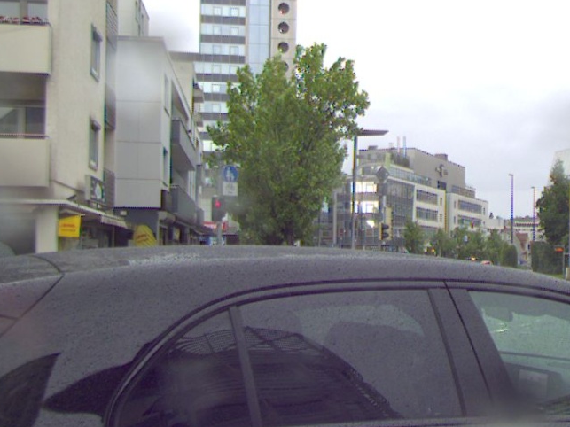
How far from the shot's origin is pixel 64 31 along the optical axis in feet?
79.7

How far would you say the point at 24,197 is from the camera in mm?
22747

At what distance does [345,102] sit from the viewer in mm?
31103

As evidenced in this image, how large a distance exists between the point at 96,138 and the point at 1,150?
7079 mm

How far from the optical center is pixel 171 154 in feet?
144

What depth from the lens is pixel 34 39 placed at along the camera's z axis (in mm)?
22554

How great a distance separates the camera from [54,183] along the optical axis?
76.6ft

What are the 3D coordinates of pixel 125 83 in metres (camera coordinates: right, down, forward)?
(-5.78, -4.57, 32.90)

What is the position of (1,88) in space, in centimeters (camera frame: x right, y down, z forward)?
(-755, -322, 2434)

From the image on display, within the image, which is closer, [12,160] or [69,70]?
[12,160]

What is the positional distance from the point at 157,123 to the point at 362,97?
7.67m

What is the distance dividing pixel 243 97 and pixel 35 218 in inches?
424

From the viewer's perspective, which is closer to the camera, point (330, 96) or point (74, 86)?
point (74, 86)

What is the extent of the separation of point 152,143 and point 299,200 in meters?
5.76

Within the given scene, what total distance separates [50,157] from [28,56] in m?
2.43

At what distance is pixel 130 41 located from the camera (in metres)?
33.0

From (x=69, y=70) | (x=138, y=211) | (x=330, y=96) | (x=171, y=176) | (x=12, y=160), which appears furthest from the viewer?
(x=171, y=176)

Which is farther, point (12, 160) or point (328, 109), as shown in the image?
point (328, 109)

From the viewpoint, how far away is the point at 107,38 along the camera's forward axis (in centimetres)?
3230

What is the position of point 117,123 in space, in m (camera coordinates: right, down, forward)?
(-6.06, -3.16, 32.85)

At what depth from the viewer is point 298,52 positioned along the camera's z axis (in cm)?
3173

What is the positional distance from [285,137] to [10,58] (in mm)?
10962

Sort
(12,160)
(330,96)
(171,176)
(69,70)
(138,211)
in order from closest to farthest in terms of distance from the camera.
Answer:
(12,160) → (69,70) → (330,96) → (138,211) → (171,176)
